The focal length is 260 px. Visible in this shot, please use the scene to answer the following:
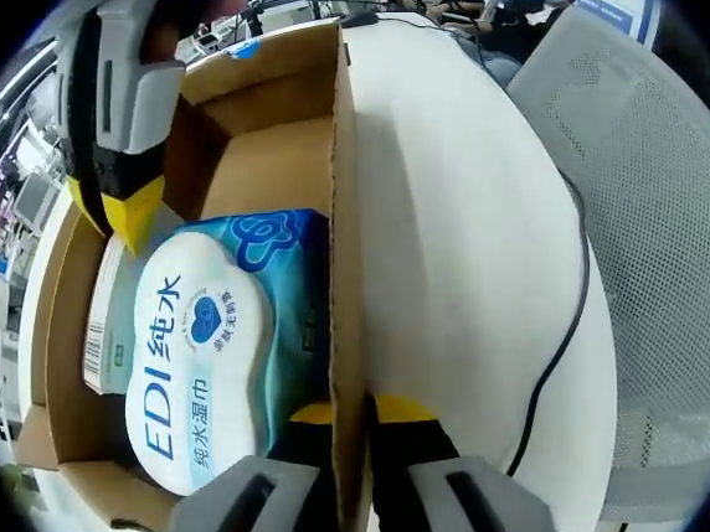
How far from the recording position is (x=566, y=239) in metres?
0.14

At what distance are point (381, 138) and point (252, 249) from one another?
14.4 centimetres

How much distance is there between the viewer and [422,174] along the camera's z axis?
0.551 feet

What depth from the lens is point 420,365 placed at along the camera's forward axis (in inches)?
4.74

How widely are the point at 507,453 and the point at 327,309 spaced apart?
0.12 meters

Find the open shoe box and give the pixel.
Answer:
(345, 215)

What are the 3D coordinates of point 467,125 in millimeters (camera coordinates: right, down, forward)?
(95, -122, 187)

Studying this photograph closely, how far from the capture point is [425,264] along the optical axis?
0.14 metres

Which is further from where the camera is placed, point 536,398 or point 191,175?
point 191,175

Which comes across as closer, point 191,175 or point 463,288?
point 463,288

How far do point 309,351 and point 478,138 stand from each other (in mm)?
201

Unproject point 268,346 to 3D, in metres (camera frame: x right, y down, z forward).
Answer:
(-0.027, 0.025, 0.077)

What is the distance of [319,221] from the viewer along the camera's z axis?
108mm

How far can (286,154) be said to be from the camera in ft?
0.63

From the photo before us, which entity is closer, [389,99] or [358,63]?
[389,99]

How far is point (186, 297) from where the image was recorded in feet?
0.27

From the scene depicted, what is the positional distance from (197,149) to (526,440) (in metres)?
0.32

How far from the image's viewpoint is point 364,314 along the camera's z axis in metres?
0.13
